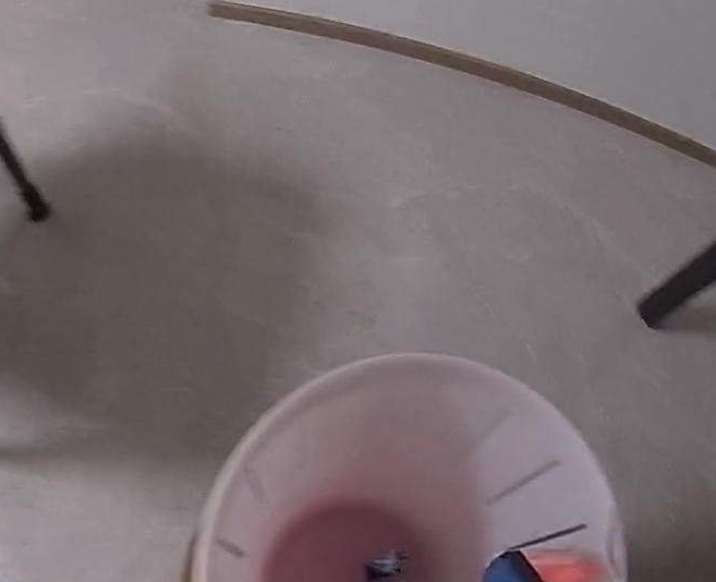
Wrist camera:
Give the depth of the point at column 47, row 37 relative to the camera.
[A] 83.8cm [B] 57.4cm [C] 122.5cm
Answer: [C]
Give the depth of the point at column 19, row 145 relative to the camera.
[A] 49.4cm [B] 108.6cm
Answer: [B]
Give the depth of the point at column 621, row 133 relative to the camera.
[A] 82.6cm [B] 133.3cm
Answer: [B]
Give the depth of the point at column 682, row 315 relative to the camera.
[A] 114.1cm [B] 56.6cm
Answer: [A]
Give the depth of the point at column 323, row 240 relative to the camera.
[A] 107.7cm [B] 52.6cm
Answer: [A]
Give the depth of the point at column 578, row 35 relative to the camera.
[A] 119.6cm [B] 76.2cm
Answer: [A]
